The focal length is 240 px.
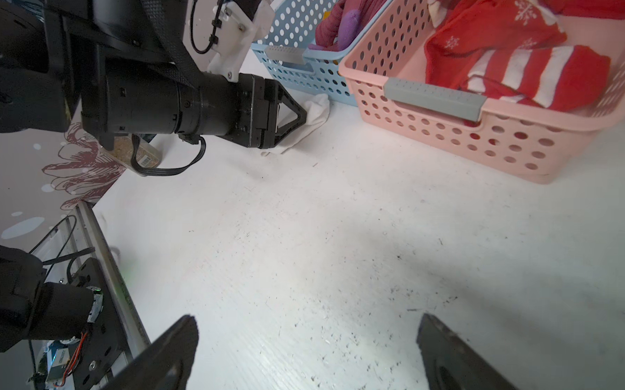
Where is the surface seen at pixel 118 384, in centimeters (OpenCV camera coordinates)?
(-5.2, 4.7, 6.2)

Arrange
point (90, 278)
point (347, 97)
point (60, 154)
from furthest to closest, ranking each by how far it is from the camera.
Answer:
1. point (60, 154)
2. point (90, 278)
3. point (347, 97)

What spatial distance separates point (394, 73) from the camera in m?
0.32

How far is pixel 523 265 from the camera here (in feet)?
0.62

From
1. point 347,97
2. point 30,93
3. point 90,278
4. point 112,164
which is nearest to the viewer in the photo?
point 30,93

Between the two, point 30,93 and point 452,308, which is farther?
point 452,308

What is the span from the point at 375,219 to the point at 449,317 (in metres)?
0.10

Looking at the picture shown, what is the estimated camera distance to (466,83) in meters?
0.23

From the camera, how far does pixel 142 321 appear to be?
1.001 feet

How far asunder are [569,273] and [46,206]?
0.83 meters

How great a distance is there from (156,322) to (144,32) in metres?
0.30

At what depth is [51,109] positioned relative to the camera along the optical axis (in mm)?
143

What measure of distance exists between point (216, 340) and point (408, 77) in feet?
1.25

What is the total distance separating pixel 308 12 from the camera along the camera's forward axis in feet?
1.39

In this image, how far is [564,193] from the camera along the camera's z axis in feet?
0.66

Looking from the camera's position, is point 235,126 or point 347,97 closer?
point 235,126

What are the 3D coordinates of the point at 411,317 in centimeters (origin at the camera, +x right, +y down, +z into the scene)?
(8.2, 9.5, 20.0)

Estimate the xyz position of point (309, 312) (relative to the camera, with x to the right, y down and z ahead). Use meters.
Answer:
(-0.003, 0.108, 0.232)

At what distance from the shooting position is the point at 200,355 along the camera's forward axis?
0.835 ft

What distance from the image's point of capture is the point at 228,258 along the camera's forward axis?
29.9 centimetres

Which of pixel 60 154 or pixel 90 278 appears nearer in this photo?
pixel 90 278

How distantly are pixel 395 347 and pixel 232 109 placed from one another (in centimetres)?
24.8

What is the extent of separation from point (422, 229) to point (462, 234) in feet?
0.10
